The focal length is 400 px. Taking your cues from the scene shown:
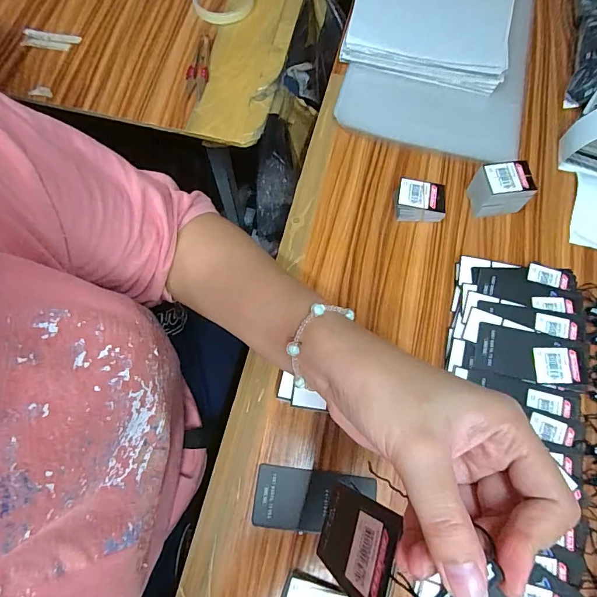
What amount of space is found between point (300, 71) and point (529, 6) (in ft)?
1.246

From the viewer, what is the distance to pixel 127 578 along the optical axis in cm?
24.3

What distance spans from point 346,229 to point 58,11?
0.519m

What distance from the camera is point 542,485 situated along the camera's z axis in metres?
0.154

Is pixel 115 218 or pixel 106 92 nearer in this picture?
pixel 115 218

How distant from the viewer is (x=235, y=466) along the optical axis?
14.51 inches

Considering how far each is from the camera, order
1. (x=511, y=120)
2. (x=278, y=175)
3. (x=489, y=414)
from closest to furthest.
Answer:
(x=489, y=414), (x=511, y=120), (x=278, y=175)

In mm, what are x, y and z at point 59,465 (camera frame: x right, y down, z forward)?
(-120, 84, 198)

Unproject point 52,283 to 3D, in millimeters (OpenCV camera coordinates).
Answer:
(-131, -8, 210)

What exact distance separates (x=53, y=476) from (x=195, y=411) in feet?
0.906

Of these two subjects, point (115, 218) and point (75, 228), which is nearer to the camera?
point (75, 228)

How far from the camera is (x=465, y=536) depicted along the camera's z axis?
0.464 feet

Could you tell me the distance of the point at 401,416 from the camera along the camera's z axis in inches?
6.39

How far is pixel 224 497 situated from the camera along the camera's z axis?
0.358 metres

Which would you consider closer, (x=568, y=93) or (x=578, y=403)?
(x=578, y=403)

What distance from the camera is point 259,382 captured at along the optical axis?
0.392m

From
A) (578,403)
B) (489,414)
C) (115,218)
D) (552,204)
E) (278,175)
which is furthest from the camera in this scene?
(278,175)

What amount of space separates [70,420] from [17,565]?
0.069 metres

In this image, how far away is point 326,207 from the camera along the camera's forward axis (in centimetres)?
46.6

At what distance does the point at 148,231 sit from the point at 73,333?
9.3 centimetres

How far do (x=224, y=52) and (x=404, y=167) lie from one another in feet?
0.971

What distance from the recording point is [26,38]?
1.745 feet

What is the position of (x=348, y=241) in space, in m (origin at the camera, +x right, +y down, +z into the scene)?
(0.057, -0.066, 0.452)
